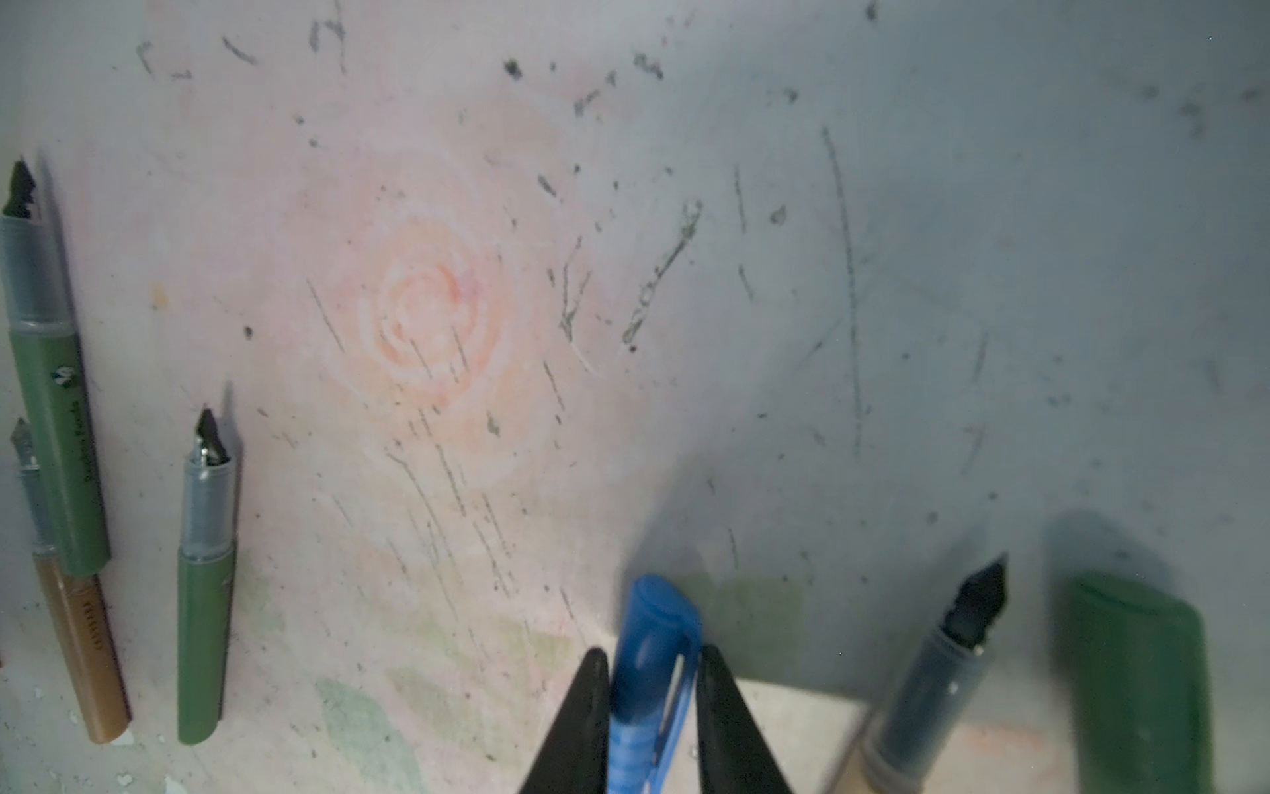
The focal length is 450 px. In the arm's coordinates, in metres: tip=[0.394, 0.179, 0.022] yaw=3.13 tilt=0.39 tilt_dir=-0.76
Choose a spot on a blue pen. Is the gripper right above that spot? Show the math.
Blue pen: pixel (659, 638)
Spot straight below the gripper: (643, 666)
Error right in the image: about 0.004 m
Error up in the image: about 0.008 m
Image right, in the arm's axes = (cos(yaw), sin(yaw)) = (cos(3.13), sin(3.13)) = (-1.000, 0.012)
Image up, in the arm's axes = (-sin(yaw), cos(yaw)) = (-0.012, -1.000)
Move = error right * image right + error up * image up = 0.004 * (-1.000, 0.012) + 0.008 * (-0.012, -1.000) = (-0.004, -0.008) m
Target = tip + move = (0.394, 0.179) + (-0.004, -0.008) = (0.390, 0.171) m
Length of the move = sqrt((-0.004)^2 + (-0.008)^2) = 0.009 m
Lined up (within 0.02 m)? 0.009 < 0.02, so yes
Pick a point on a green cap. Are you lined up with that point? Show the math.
Green cap: pixel (1135, 632)
Spot straight below the gripper: (643, 666)
Error right in the image: about 0.077 m
Error up in the image: about 0.026 m
Image right, in the arm's axes = (cos(yaw), sin(yaw)) = (cos(3.13), sin(3.13)) = (-1.000, 0.012)
Image up, in the arm's axes = (-sin(yaw), cos(yaw)) = (-0.012, -1.000)
Move = error right * image right + error up * image up = 0.077 * (-1.000, 0.012) + 0.026 * (-0.012, -1.000) = (-0.077, -0.025) m
Target = tip + move = (0.394, 0.179) + (-0.077, -0.025) = (0.317, 0.154) m
Length of the move = sqrt((-0.077)^2 + (-0.025)^2) = 0.081 m
Lined up (within 0.02 m)? 0.081 >= 0.02, so no
